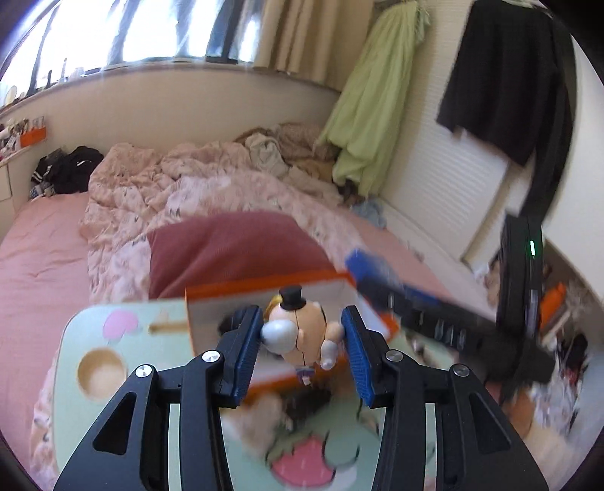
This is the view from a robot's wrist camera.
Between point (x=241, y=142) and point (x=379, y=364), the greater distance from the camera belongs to point (x=241, y=142).
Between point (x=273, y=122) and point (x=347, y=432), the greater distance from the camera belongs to point (x=273, y=122).
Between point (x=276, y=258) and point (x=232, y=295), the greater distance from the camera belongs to point (x=276, y=258).
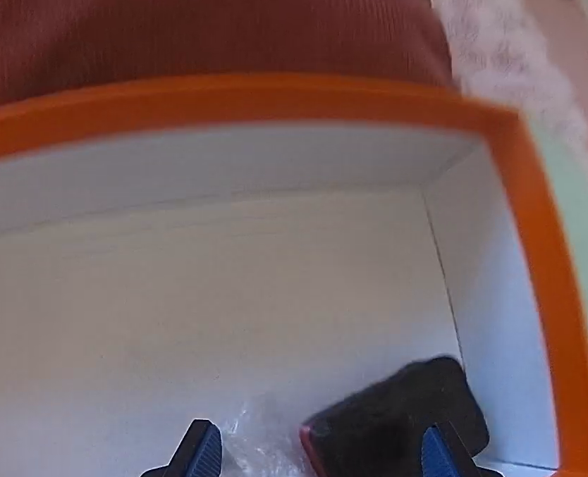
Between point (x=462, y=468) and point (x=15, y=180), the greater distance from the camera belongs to point (x=15, y=180).
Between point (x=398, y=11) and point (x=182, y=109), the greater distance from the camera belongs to point (x=398, y=11).
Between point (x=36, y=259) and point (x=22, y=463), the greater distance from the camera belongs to point (x=36, y=259).
